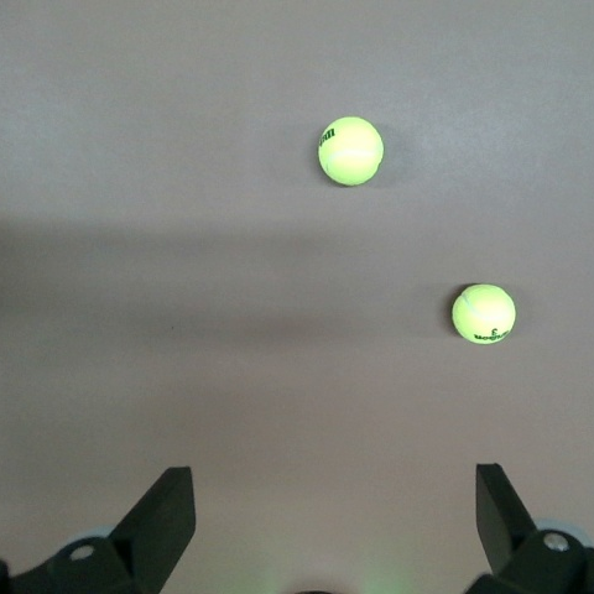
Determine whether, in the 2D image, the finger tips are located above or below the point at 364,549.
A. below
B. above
B
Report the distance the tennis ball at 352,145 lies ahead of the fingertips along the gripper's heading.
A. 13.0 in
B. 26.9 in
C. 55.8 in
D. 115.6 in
A
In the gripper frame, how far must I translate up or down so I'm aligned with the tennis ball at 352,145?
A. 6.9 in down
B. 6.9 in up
B
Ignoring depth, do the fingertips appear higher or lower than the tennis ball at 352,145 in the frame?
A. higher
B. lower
B
